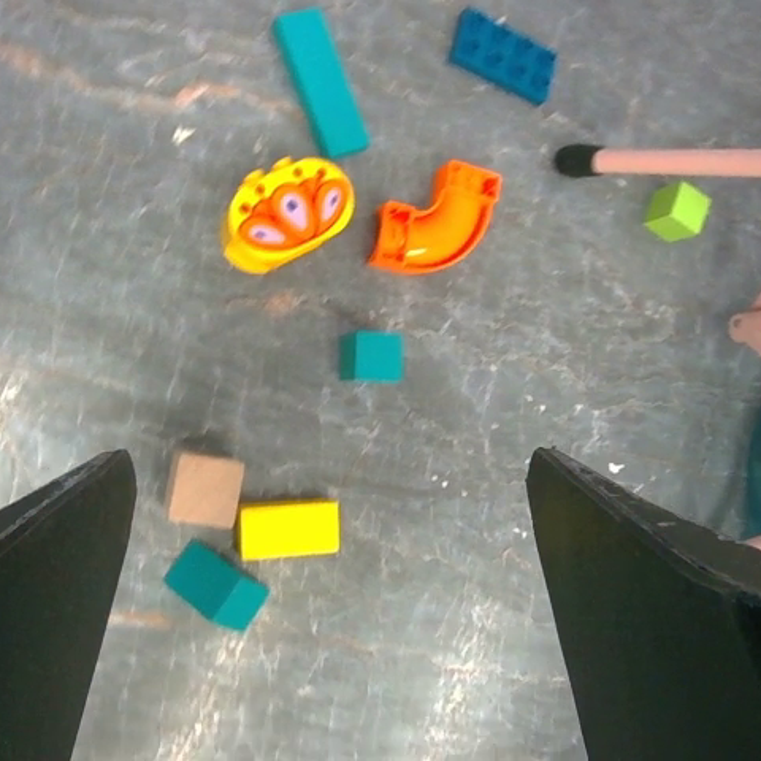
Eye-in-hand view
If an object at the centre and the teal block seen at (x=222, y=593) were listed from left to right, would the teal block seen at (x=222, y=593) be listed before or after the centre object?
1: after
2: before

2

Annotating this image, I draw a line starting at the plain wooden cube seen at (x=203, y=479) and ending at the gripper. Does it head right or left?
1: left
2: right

2

